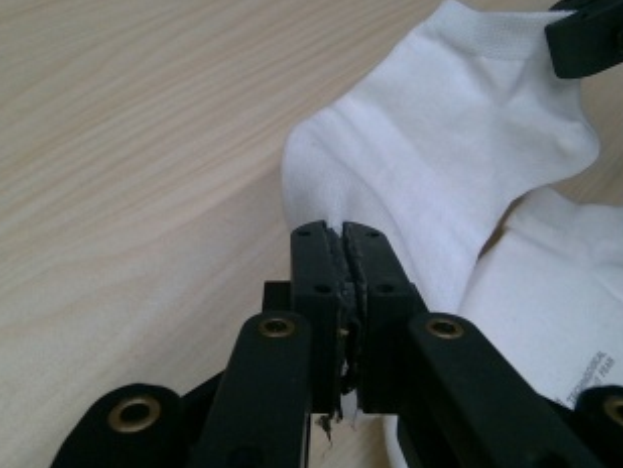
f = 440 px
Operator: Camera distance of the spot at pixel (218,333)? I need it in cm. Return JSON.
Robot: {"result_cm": 16.1}
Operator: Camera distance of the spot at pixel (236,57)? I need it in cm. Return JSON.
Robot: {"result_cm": 24.6}
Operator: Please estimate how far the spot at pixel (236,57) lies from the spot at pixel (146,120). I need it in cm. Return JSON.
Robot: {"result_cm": 6.8}
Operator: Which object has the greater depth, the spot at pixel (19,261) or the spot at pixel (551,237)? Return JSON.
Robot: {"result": "spot at pixel (551,237)"}
